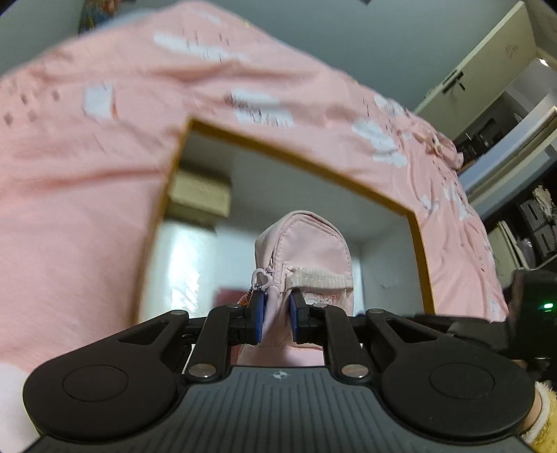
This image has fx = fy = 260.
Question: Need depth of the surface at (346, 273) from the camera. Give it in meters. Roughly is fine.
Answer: About 0.18 m from the camera.

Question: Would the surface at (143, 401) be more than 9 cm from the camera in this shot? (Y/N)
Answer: N

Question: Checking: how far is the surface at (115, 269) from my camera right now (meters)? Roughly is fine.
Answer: The depth is 0.16 m.

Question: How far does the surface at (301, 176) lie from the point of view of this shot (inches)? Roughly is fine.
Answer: I'd say 10 in.

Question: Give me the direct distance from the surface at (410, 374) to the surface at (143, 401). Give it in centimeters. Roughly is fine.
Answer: My estimate is 7 cm.

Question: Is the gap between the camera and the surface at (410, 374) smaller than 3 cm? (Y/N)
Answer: N

